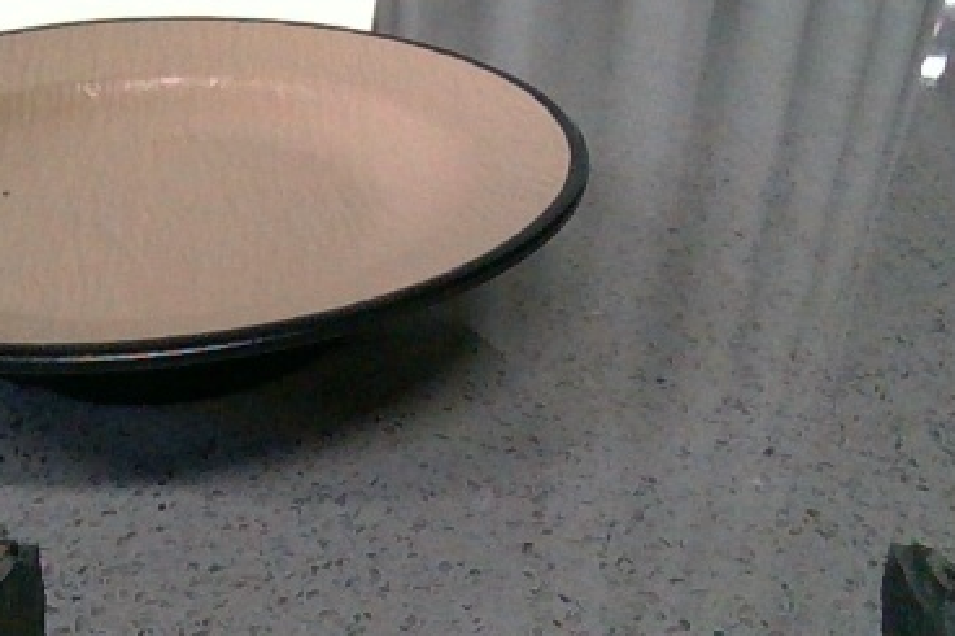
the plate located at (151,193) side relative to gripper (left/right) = left
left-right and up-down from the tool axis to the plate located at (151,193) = left: 70 mm; down: 47 mm
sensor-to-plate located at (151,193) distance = 310 mm
